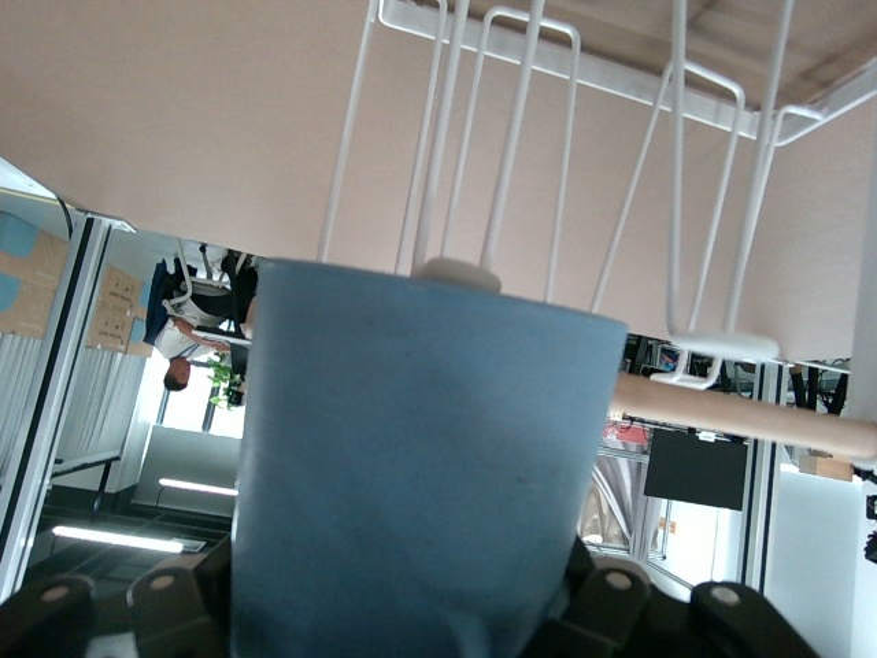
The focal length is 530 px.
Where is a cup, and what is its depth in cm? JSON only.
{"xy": [413, 466], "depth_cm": 8.8}
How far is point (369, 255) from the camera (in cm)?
72.9
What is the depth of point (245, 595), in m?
0.100
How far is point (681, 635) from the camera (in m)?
0.101
